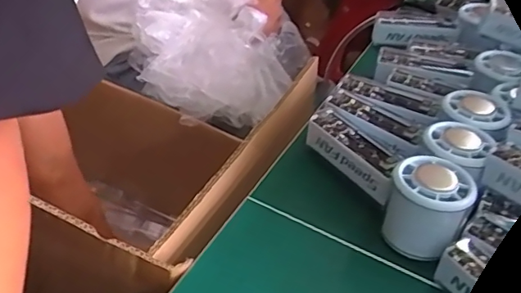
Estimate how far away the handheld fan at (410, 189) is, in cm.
42.5
